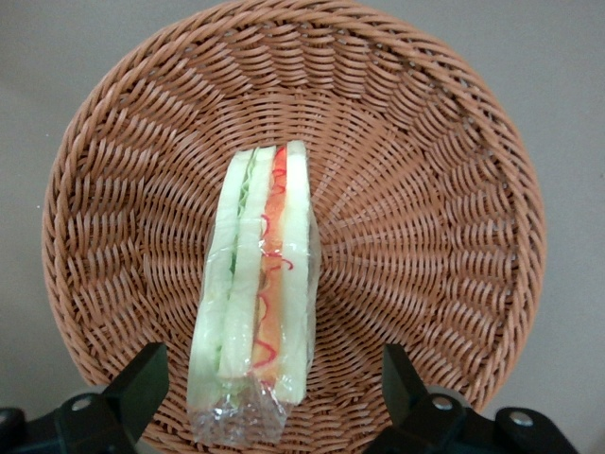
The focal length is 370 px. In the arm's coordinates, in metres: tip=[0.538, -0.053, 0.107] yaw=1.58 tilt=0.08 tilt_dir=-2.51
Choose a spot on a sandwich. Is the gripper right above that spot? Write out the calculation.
Sandwich: pixel (252, 304)
Where the gripper would land: (277, 349)
Error right in the picture ≈ -0.011 m
Error up in the picture ≈ 0.022 m
Picture right, in the arm's axes = (cos(yaw), sin(yaw)) = (cos(1.58), sin(1.58)) = (-0.009, 1.000)
Picture up, in the arm's axes = (-sin(yaw), cos(yaw)) = (-1.000, -0.009)
Move = error right × picture right + error up × picture up = -0.011 × (-0.009, 1.000) + 0.022 × (-1.000, -0.009) = (-0.022, -0.011) m
Goal = tip + move = (0.538, -0.053) + (-0.022, -0.011) = (0.516, -0.064) m
Distance to move = √((-0.022)² + (-0.011)²) = 0.025 m
Lined up (within 0.02 m)? 0.025 ≥ 0.02, so no
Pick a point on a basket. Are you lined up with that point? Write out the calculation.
Basket: pixel (445, 171)
Where the gripper would land: (277, 349)
Error right in the picture ≈ 0.101 m
Error up in the picture ≈ 0.082 m
Picture right, in the arm's axes = (cos(yaw), sin(yaw)) = (cos(1.58), sin(1.58)) = (-0.009, 1.000)
Picture up, in the arm's axes = (-sin(yaw), cos(yaw)) = (-1.000, -0.009)
Move = error right × picture right + error up × picture up = 0.101 × (-0.009, 1.000) + 0.082 × (-1.000, -0.009) = (-0.083, 0.100) m
Goal = tip + move = (0.538, -0.053) + (-0.083, 0.100) = (0.455, 0.047) m
Distance to move = √((-0.083)² + 0.100²) = 0.130 m
Lined up (within 0.02 m)? 0.130 ≥ 0.02, so no
